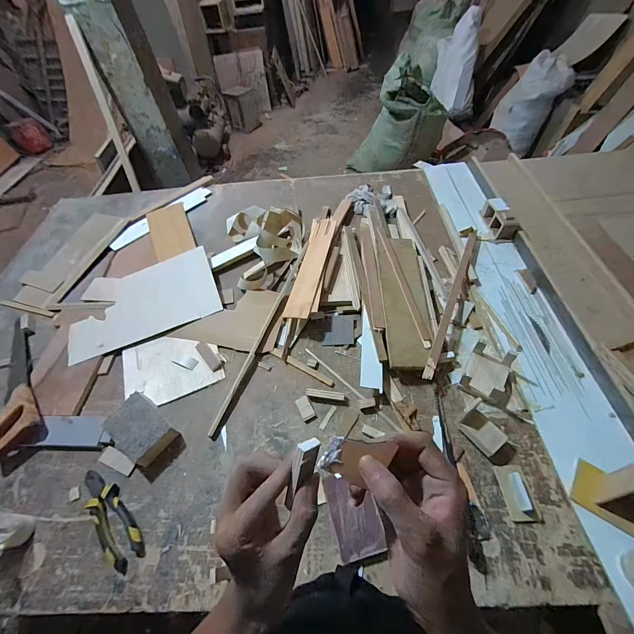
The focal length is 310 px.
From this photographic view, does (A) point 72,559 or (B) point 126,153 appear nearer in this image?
(A) point 72,559

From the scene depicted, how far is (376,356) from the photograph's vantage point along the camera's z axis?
661 mm

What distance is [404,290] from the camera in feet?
2.43

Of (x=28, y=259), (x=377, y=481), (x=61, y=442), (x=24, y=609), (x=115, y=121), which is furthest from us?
(x=115, y=121)

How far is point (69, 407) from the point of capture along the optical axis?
0.68 metres

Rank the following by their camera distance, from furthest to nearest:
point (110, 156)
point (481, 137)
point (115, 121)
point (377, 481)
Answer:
point (481, 137) > point (110, 156) > point (115, 121) > point (377, 481)

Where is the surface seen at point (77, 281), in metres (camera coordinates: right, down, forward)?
(-0.727, -0.109, 0.926)

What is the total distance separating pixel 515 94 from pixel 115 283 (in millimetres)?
2742

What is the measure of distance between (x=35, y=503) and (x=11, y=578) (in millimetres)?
112

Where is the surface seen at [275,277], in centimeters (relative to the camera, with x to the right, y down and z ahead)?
(-11.7, -11.3, 86.2)

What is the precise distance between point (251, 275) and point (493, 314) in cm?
63.0

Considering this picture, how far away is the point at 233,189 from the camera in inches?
43.87

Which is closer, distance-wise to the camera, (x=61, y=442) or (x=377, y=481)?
(x=377, y=481)

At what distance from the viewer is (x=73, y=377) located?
72.4 cm

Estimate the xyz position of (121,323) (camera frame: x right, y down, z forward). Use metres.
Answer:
(-0.517, 0.017, 0.808)

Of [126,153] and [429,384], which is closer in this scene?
[429,384]

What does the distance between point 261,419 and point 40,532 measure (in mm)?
437

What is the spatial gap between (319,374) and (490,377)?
359mm

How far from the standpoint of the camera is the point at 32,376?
0.73 m

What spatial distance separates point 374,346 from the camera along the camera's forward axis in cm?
67.5

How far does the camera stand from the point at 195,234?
1.00 meters

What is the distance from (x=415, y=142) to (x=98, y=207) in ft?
6.00

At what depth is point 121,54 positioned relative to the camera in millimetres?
1212
